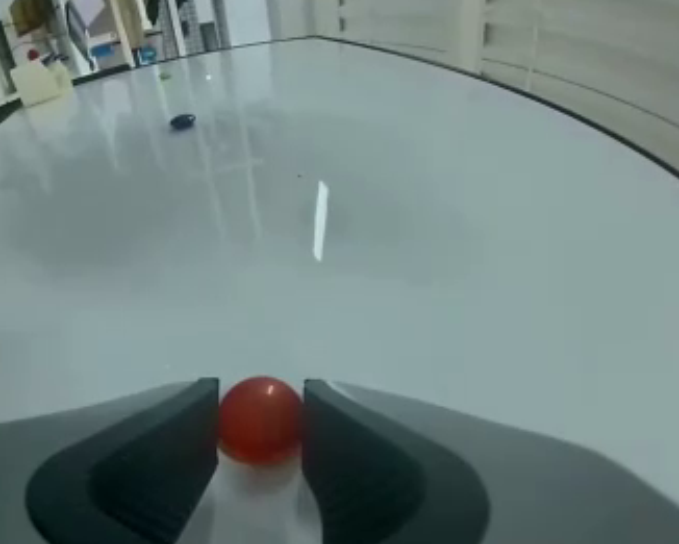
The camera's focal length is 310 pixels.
Operator: Is the gap between the camera and the spot at (311, 11) smaller than 100 cm? Write 1 for yes and 0 for no.
Robot: 0
Operator: From the camera, how far is the magnet seen at (261, 422)? Roughly is fine. Answer in a sentence.
Robot: Relative to the camera, the magnet seen at (261, 422) sits at a depth of 11 cm.
Operator: what depth is the spot at (425, 42) at
Roughly is fine. Answer in a sentence.
Robot: Along the camera's viewing axis, the spot at (425, 42) is 197 cm out.
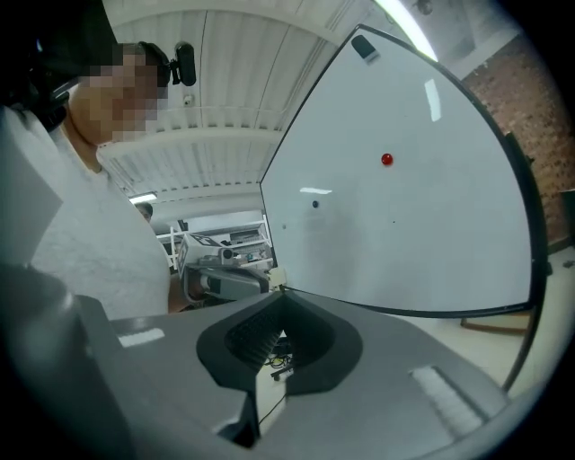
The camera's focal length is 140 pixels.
Operator: Is the gap between the camera and the spot at (401, 314) smaller than 60 cm? Write 1 for yes and 0 for no.
Robot: 1
Operator: From the camera, how far is the spot at (337, 263)? Roughly is fine. Answer in a sentence.
Robot: Relative to the camera, the spot at (337, 263) sits at a depth of 49 cm.
Operator: what depth is the red magnet seen at (387, 160) at
Roughly is fine. Answer in a sentence.
Robot: Along the camera's viewing axis, the red magnet seen at (387, 160) is 28 cm out.
